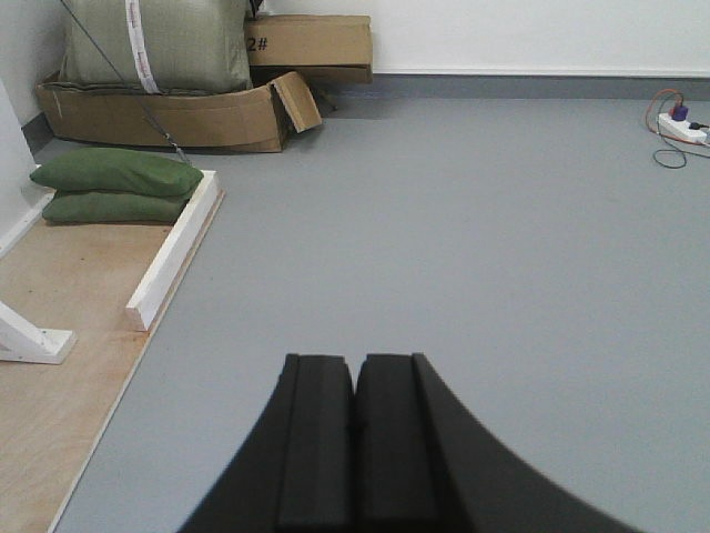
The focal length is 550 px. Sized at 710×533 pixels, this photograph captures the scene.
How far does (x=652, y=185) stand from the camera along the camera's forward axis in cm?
187.1

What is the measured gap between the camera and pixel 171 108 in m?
1.98

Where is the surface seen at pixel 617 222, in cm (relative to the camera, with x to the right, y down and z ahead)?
(81.1, -8.1, 170.5)

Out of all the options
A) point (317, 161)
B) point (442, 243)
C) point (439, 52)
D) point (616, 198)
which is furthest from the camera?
point (439, 52)

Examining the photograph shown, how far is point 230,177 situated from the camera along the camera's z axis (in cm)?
197.3

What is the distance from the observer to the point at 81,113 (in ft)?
6.73

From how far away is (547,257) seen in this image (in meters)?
1.58

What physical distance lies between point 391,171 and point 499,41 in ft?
2.81

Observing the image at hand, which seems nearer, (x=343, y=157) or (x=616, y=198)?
(x=616, y=198)

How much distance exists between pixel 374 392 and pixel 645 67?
2683 mm

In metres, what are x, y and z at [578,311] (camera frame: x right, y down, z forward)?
(0.568, 0.159, 1.400)

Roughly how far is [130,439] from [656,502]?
1013 mm

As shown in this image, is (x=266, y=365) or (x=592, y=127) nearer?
(x=266, y=365)

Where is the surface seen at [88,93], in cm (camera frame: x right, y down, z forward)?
(-95.1, -55.4, 197.6)

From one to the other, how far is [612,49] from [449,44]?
2.230ft

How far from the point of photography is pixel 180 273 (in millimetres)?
1525

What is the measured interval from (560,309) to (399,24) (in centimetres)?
148.7

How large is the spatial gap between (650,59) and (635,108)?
20.7 centimetres

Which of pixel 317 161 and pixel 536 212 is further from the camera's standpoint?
pixel 317 161

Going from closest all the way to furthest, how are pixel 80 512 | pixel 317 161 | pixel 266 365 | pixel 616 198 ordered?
1. pixel 80 512
2. pixel 266 365
3. pixel 616 198
4. pixel 317 161

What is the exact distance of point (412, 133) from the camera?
2.22 metres

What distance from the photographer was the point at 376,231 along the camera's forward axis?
5.538 ft

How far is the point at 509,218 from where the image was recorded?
68.34 inches
